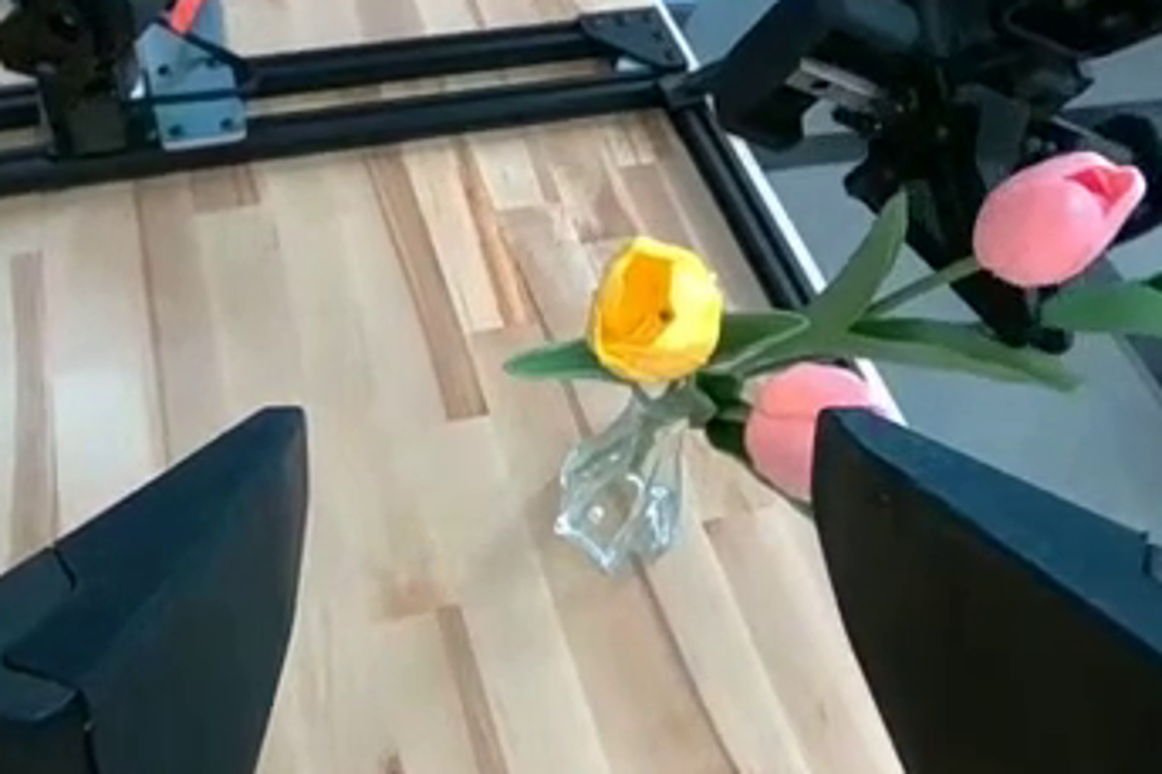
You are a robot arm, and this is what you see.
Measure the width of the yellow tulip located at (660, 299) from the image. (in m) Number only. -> 0.031
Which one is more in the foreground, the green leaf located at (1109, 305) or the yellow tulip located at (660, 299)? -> yellow tulip
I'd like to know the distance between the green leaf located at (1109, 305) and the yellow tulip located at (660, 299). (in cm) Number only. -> 15.1
